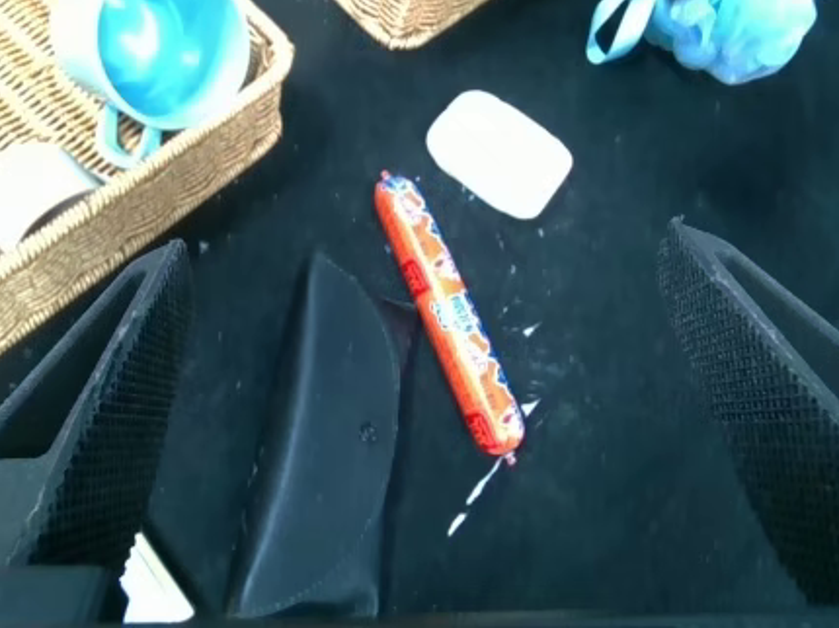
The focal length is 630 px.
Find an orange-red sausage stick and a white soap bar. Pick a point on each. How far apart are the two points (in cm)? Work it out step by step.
Orange-red sausage stick: pixel (436, 285), depth ≈ 34.1 cm
White soap bar: pixel (496, 151), depth ≈ 40.4 cm
Offset in the image plane ≈ 9.6 cm
Depth offset = 40.4 − 34.1 = 6.3 cm
Total distance = √(offset in the image plane² + depth offset²) = √(9.6² + 6.3²) = 11.5 cm
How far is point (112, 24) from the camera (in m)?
0.292
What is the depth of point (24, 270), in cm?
27.4
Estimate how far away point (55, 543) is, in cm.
7.1
